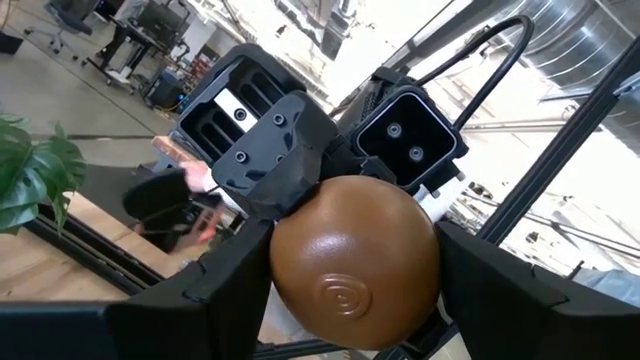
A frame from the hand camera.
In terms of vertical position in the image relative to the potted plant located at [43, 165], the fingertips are further down.
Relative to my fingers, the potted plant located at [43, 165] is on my left.
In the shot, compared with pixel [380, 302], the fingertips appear higher.
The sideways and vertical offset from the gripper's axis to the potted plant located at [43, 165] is 329 mm to the left and 51 mm down.
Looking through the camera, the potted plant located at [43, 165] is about 365 mm away.
